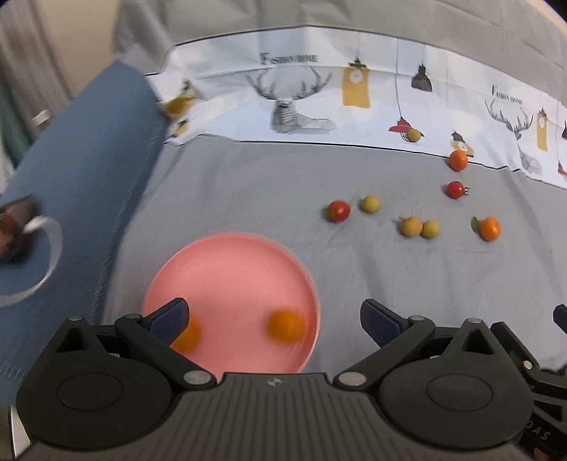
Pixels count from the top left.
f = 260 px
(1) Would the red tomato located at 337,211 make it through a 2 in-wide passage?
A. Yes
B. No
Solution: A. Yes
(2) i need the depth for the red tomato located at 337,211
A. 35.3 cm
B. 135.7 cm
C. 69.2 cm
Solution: A. 35.3 cm
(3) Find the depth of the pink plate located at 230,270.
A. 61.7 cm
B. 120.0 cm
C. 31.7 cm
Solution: C. 31.7 cm
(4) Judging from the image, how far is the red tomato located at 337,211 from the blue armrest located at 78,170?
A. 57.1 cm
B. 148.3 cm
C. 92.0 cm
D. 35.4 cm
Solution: D. 35.4 cm
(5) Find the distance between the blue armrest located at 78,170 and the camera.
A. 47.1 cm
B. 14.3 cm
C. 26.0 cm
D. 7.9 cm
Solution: C. 26.0 cm
